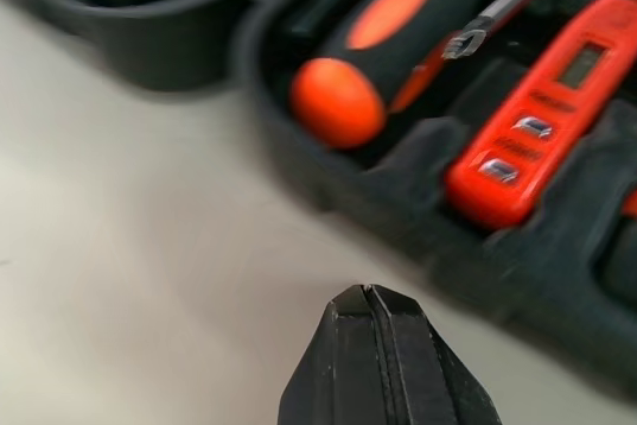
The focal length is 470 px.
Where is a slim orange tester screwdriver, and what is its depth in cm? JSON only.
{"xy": [497, 182], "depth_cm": 9.3}
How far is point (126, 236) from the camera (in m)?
0.11
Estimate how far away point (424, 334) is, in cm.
7.4
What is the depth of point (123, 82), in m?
0.13
